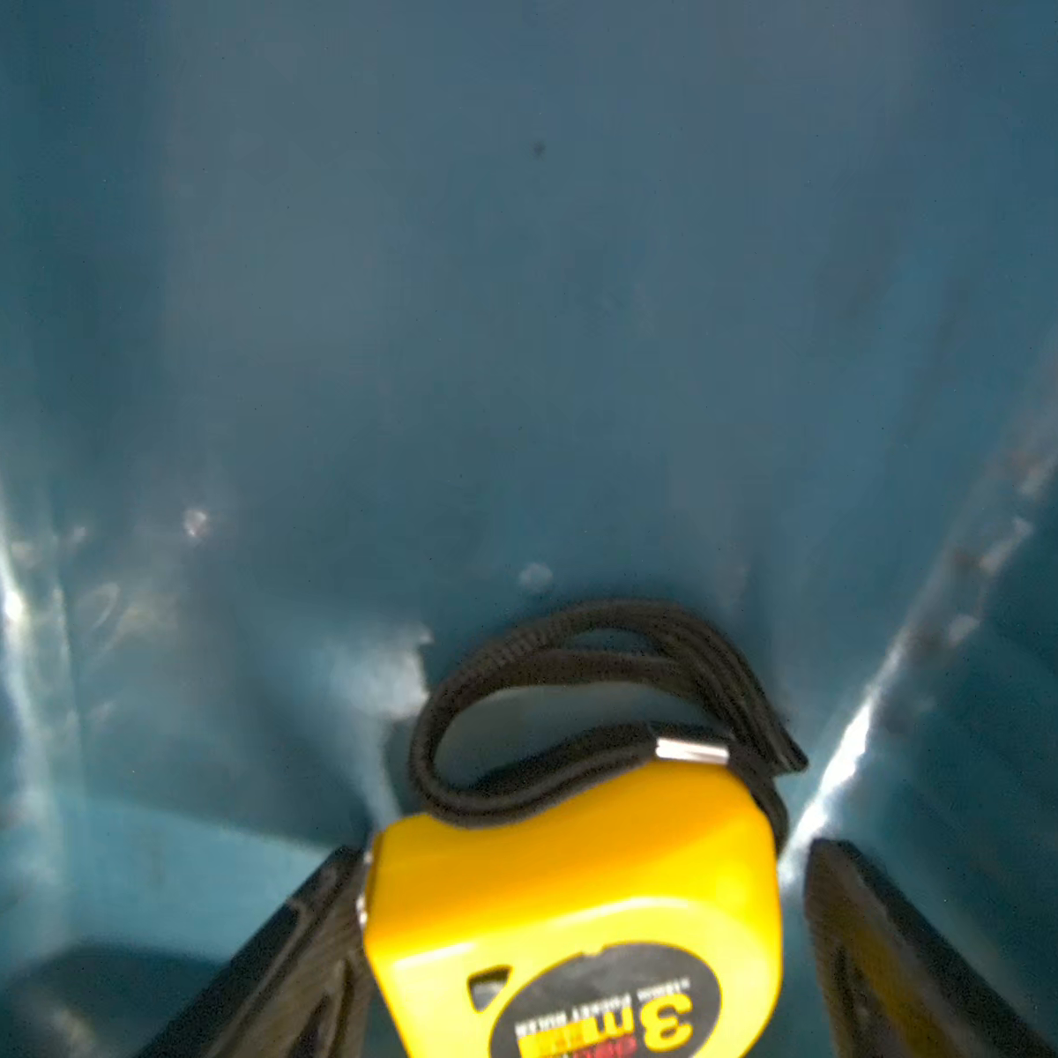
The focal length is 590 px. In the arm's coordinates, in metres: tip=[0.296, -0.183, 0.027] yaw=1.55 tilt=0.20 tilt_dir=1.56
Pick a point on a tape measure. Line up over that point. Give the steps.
Tape measure: pixel (569, 907)
Spot straight below the gripper: (570, 866)
Error right in the image ~ -0.003 m
Error up in the image ~ 0.013 m (measured in the arm's xy plane; from this camera angle, the point appears below the landing spot)
Image right, in the arm's axes = (cos(yaw), sin(yaw)) = (cos(1.55), sin(1.55)) = (0.021, 1.000)
Image up, in the arm's axes = (-sin(yaw), cos(yaw)) = (-1.000, 0.021)
Move = error right * image right + error up * image up = -0.003 * (0.021, 1.000) + 0.013 * (-1.000, 0.021) = (-0.013, -0.003) m
Goal = tip + move = (0.296, -0.183) + (-0.013, -0.003) = (0.283, -0.186) m
Distance to move = sqrt((-0.013)**2 + (-0.003)**2) = 0.013 m
Lined up before moving (within 0.02 m)? 0.013 < 0.02, so yes
